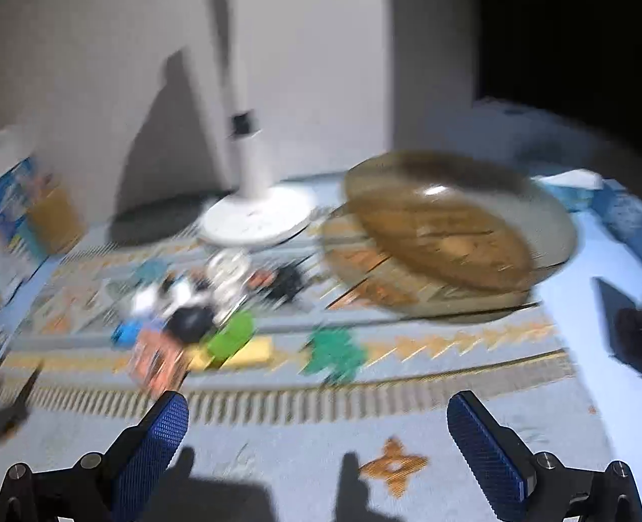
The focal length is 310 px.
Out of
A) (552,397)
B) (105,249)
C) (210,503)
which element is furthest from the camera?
(105,249)

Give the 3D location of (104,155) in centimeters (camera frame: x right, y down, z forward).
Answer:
(-37.7, -20.2, 43.1)

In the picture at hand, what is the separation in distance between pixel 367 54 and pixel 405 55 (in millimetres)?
55

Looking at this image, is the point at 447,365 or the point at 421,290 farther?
the point at 421,290

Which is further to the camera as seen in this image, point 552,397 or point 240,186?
point 240,186

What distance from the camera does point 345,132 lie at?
449 mm

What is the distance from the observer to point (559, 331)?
0.23m

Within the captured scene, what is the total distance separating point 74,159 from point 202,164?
0.879 ft

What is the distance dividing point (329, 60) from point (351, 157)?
0.16m

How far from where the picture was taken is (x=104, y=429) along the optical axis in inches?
7.37

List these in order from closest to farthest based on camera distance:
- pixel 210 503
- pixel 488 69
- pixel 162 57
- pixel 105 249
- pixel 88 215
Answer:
1. pixel 210 503
2. pixel 488 69
3. pixel 162 57
4. pixel 105 249
5. pixel 88 215

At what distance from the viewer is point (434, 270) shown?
0.766ft

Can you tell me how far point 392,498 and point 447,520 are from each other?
1.59 inches

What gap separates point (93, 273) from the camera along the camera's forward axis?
0.38m

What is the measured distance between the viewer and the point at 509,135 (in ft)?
1.43

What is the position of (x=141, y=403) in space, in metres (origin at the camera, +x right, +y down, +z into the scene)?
(-0.153, 0.115, 0.209)

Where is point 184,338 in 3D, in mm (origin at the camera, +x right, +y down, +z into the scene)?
(-115, 62, 236)

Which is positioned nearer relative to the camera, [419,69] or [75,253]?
[419,69]

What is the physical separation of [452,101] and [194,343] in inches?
18.89

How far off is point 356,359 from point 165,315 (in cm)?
17.6

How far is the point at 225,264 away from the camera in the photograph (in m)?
0.29

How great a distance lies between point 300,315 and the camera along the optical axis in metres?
0.28

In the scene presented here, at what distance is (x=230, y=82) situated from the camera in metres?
0.33
